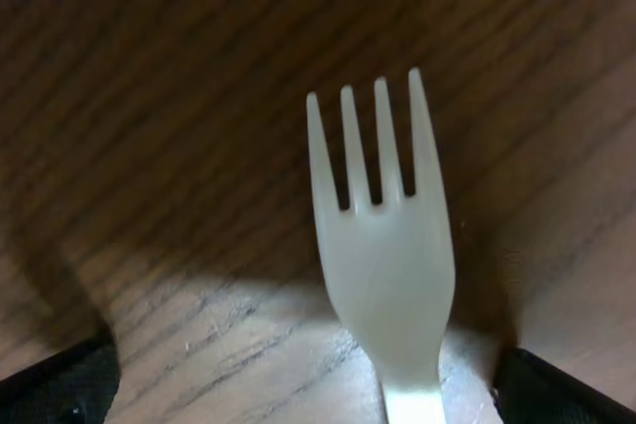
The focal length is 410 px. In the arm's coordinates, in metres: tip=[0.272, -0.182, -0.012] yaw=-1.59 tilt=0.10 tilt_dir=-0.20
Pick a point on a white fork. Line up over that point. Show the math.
White fork: pixel (385, 242)
Spot straight below the gripper: (302, 369)
Gap right in the image ≈ 0.016 m
Gap up in the image ≈ 0.033 m
Image right, in the arm's axes = (cos(yaw), sin(yaw)) = (cos(-1.59), sin(-1.59)) = (-0.019, -1.000)
Image up, in the arm's axes = (-sin(yaw), cos(yaw)) = (1.000, -0.019)
Move = gap right × image right + gap up × image up = 0.016 × (-0.019, -1.000) + 0.033 × (1.000, -0.019) = (0.033, -0.017) m
New position = tip + move = (0.272, -0.182) + (0.033, -0.017) = (0.305, -0.199) m
Length of the move = √(0.033² + (-0.017)²) = 0.037 m
Lined up before the move (within 0.02 m)? 0.037 ≥ 0.02, so no
